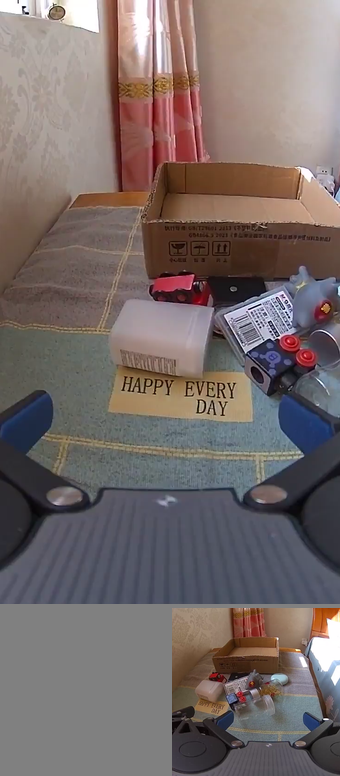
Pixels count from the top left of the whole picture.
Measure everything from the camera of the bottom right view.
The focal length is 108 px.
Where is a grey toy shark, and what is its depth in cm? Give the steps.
Pixel: (253, 681)
Endpoints: (245, 689), (260, 674)
Apparent span = sqrt((260 - 245)^2 + (689 - 674)^2) = 21 px
Real span: about 5.9 cm
Depth = focal length * real span / apparent span = 108 * 5.9 / 21 = 30.3 cm
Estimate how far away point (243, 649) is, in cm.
54.7
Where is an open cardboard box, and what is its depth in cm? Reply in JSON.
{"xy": [246, 662], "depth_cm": 37.0}
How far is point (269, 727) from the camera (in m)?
0.251
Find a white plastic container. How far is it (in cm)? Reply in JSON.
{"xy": [209, 691], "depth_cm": 28.2}
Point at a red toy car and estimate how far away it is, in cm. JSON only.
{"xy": [216, 678], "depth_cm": 31.6}
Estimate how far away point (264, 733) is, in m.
0.240
